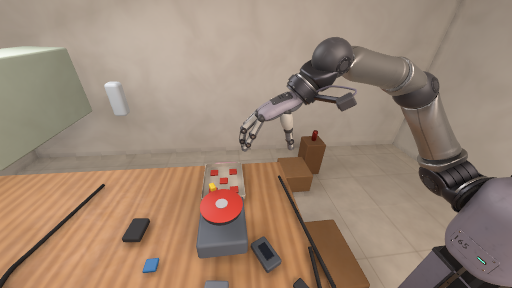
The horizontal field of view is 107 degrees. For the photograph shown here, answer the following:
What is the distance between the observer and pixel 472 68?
2.038 meters

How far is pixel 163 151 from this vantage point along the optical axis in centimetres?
256.7

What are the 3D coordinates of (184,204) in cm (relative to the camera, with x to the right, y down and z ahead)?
(-35.2, 29.8, 94.7)

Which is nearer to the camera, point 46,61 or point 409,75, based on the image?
point 409,75

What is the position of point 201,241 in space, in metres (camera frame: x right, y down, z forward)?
(-0.189, 0.337, 0.666)

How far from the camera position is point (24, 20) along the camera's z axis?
5.562 feet

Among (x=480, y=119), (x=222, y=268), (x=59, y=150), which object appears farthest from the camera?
(x=59, y=150)

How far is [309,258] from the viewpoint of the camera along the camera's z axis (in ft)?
2.464

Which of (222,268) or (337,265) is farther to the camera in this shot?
(337,265)

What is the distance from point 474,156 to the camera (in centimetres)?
204.8

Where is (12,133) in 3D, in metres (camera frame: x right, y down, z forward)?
(-1.443, -0.062, 1.140)

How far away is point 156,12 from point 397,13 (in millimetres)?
2489

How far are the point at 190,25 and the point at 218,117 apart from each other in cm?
100.2

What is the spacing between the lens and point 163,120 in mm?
2345

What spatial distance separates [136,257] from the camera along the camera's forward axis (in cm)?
72.5

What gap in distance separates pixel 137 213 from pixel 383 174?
261.6 cm

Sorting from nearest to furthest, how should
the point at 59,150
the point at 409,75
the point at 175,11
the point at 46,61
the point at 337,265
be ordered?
the point at 409,75, the point at 337,265, the point at 46,61, the point at 175,11, the point at 59,150

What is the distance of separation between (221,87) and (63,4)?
1.502m

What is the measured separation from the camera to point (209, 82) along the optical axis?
2189 millimetres

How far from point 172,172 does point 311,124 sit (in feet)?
6.670

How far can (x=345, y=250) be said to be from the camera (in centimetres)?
125.8

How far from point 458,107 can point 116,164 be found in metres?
4.036

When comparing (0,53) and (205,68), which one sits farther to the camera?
(205,68)
